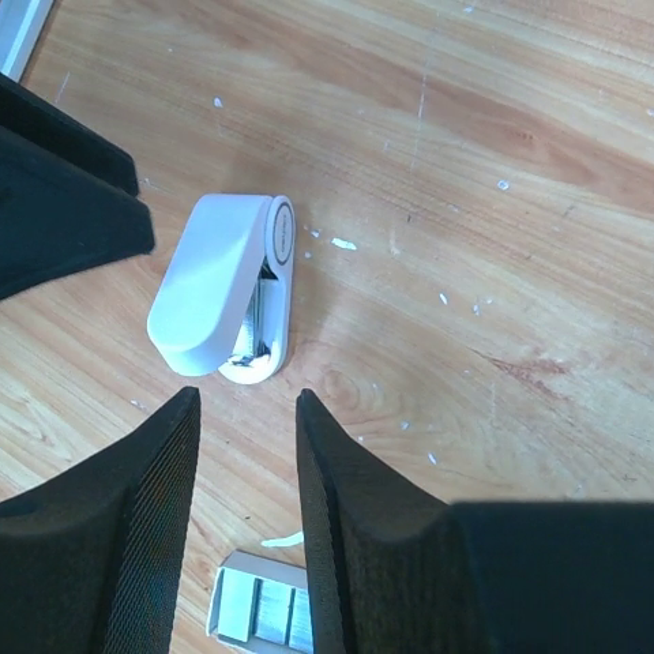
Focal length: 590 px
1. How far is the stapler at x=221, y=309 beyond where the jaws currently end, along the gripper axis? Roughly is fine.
25 millimeters more.
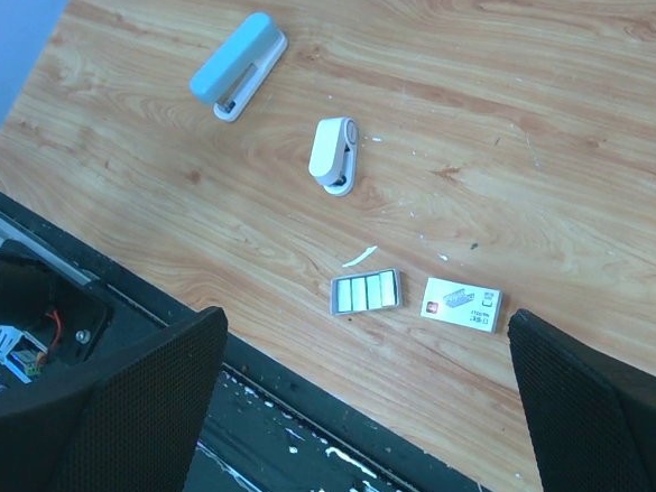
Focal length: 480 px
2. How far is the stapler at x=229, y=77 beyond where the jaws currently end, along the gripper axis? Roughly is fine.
338 millimeters more.
